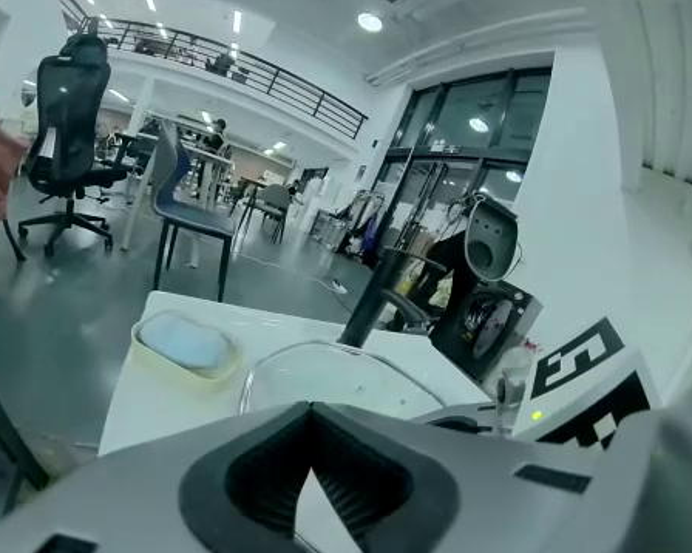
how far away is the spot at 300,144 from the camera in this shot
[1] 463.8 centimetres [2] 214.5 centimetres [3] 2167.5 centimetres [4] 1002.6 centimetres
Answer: 1
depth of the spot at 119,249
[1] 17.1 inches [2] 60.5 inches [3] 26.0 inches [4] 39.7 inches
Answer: 4
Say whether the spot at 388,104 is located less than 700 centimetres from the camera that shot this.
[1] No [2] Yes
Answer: 2
